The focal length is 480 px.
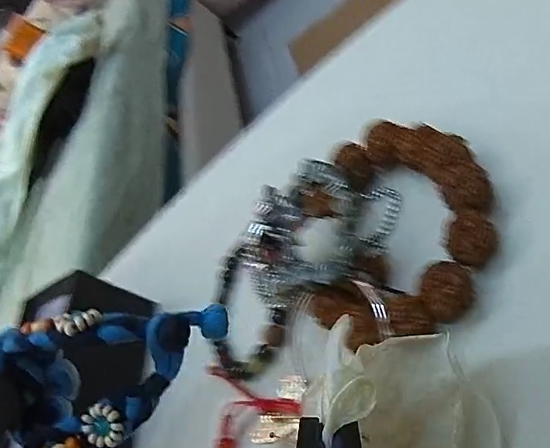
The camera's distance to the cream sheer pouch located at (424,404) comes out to 13 cm.
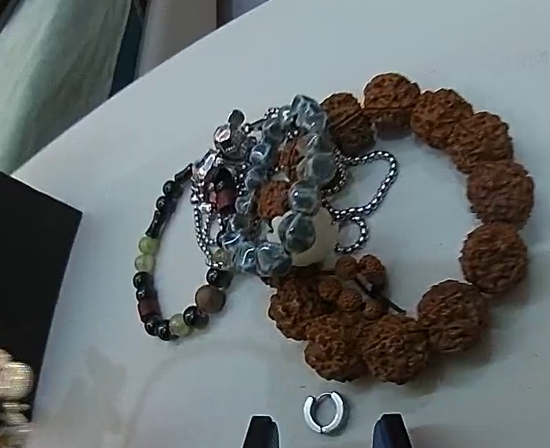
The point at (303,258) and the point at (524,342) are 6 cm apart.
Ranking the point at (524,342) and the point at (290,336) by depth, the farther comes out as the point at (290,336).
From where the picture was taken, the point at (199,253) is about 18 cm away.
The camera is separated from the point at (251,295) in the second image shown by 16 cm.
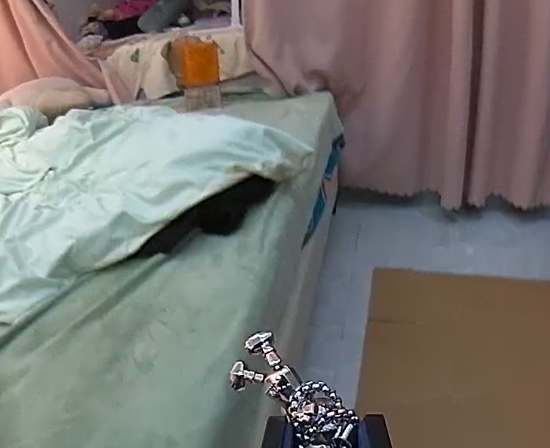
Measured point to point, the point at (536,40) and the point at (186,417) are 140 cm apart.
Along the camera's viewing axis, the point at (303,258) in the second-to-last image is 12 cm out.
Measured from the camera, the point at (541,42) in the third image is 124 cm away.
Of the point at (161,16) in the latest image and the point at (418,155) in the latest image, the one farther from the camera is the point at (161,16) in the latest image.
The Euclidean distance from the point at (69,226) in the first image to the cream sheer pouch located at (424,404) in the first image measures 49 cm.
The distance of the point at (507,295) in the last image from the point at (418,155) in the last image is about 58 cm.
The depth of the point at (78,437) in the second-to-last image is 18 cm.
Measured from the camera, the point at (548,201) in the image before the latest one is 12 cm away.
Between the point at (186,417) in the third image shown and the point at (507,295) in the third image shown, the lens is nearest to the point at (186,417) in the third image shown.
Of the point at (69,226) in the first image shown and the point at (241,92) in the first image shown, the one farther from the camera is the point at (241,92) in the first image shown.
